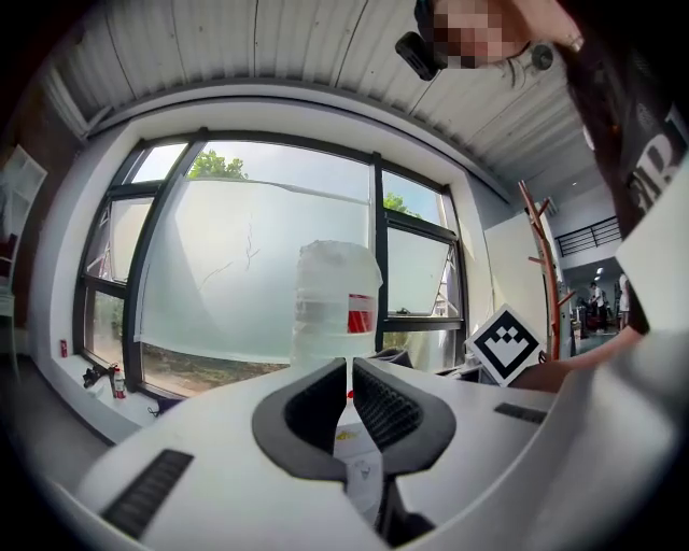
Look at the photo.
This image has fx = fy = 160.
1. Can you tell me which is farther away, pixel (449, 324) or pixel (423, 197)?
pixel (423, 197)
2. Please tell me the depth of the bottle at pixel (337, 307) as seen from the camera. I need it in feet. Leave out the unit.
1.3
3. Estimate the true distance between the bottle at pixel (337, 307) and pixel (283, 297). I need it in feet. Leave out the unit.
2.2
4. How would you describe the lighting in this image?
Bright daylight enters through the large window, while the edges of the image fall into darkness.
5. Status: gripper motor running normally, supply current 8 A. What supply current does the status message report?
8 A
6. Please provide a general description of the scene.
A wide fisheye view shows an indoor space with a large dark-framed window and a corrugated ceiling. A dark gripper is in the foreground, with a large translucent container standing beyond it. A person in a dark shirt leans in at the upper right, and other people are visible in the background.
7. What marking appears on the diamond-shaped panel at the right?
A black-and-white pixelated, checker-like pattern
